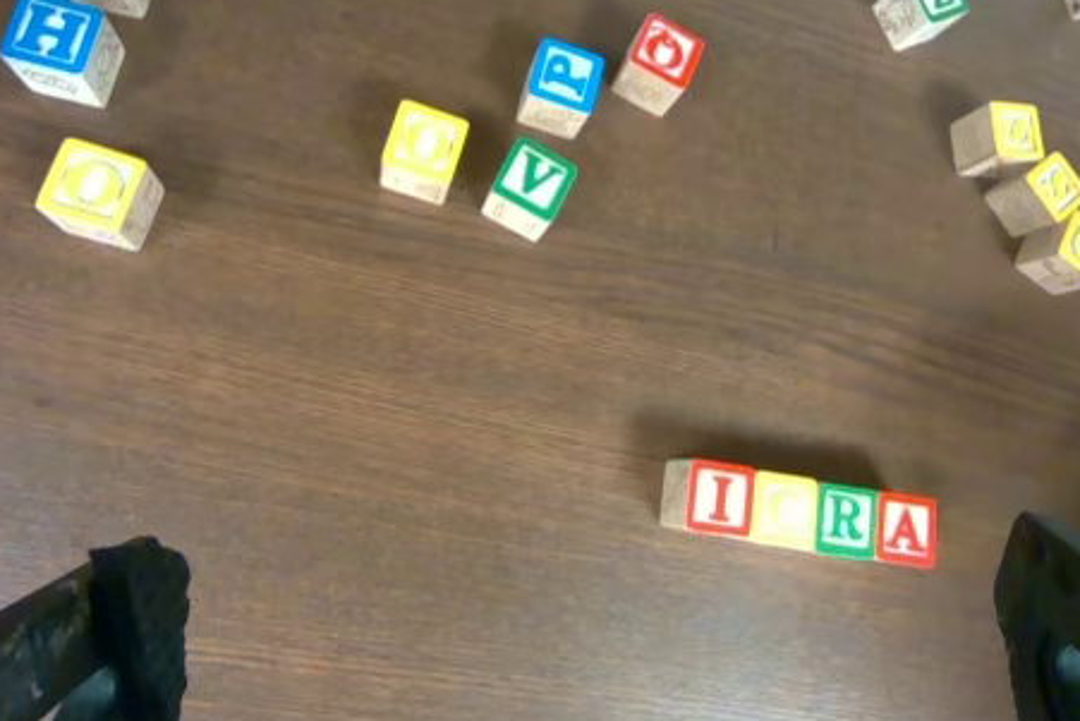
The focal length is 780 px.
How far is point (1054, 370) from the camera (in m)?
0.422
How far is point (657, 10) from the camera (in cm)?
40.7
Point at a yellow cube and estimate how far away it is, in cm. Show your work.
Pixel: (427, 137)
Edges: (408, 195), (436, 111)
Size in the image = sqrt((436 - 408)^2 + (195 - 111)^2) = 89 px
True size: about 3.8 cm
Distance = focal length * true size / size in the image = 780 * 3.8 / 89 = 33.3 cm
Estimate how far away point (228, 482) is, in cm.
31.1
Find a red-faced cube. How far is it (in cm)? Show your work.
Pixel: (666, 51)
Edges: (640, 104), (678, 27)
Size in the image = sqrt((678 - 640)^2 + (104 - 27)^2) = 86 px
True size: about 4.0 cm
Distance = focal length * true size / size in the image = 780 * 4.0 / 86 = 36.3 cm
